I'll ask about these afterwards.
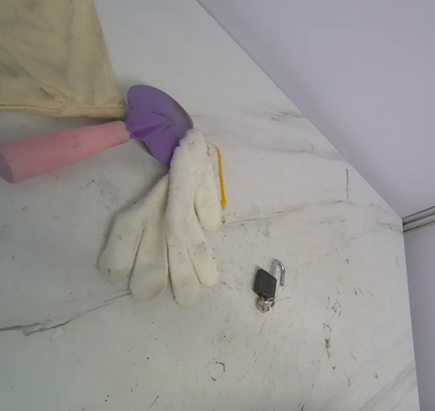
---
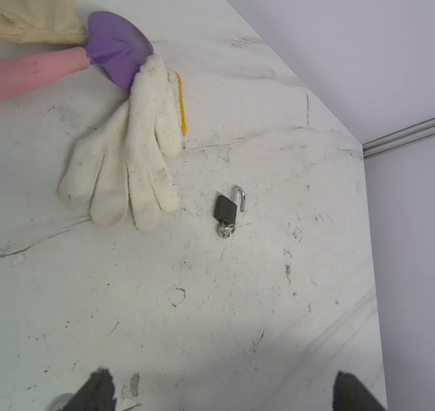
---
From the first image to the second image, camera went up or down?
down
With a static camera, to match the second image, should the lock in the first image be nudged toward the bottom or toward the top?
toward the top
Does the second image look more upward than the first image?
no
